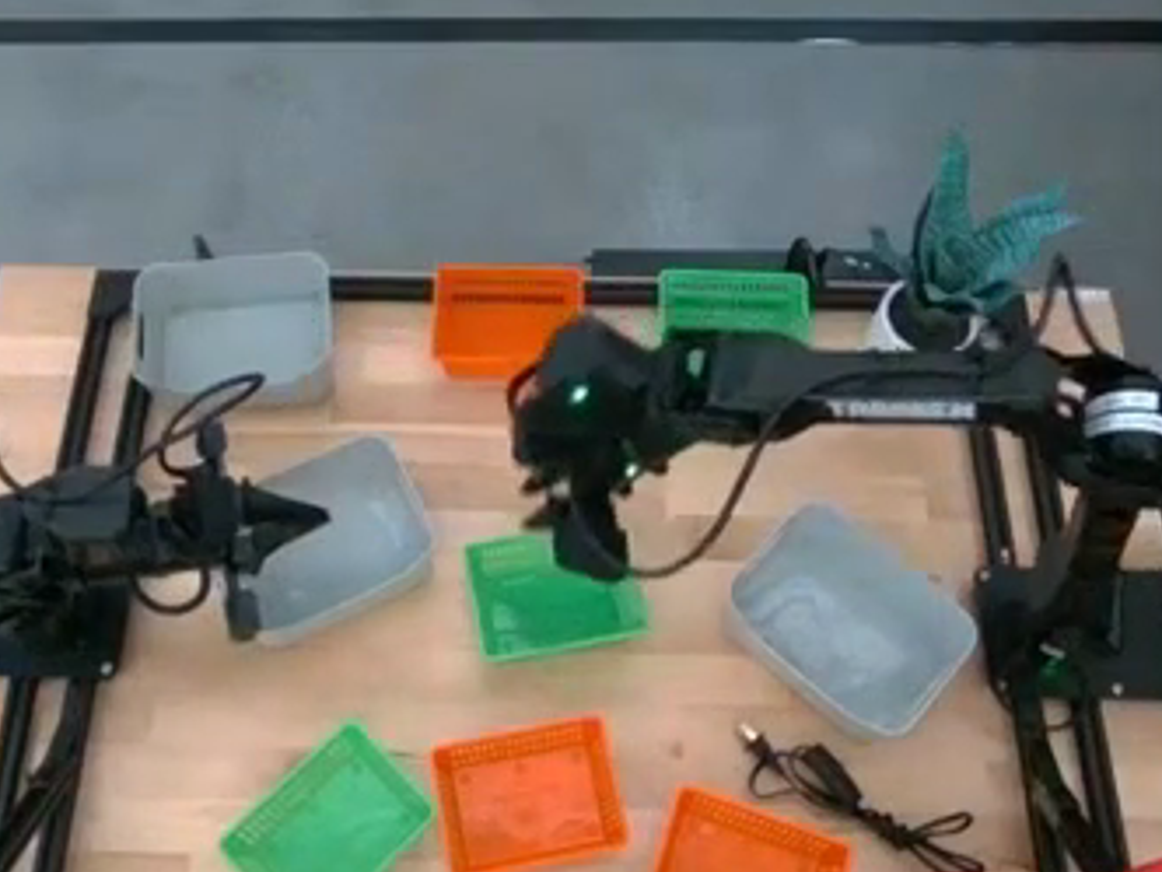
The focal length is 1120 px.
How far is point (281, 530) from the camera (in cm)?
92.8
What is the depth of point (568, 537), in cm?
84.4
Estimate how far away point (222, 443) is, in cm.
92.2
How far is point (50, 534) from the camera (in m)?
0.834
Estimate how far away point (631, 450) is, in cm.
83.5
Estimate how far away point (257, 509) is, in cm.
92.5
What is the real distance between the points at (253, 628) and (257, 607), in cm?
1.7
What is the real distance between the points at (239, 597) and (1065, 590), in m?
0.659
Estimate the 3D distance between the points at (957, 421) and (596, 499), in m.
0.281
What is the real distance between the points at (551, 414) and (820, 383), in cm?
21.1
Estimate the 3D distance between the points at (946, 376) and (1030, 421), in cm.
5.7
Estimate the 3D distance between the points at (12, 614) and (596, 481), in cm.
49.6
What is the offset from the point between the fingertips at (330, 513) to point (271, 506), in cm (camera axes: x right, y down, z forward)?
-4.5, -0.7, -2.7
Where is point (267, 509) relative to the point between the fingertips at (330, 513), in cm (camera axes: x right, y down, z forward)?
-4.7, -0.4, -3.1
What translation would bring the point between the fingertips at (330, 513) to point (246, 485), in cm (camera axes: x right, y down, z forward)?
-6.1, -2.5, -4.3
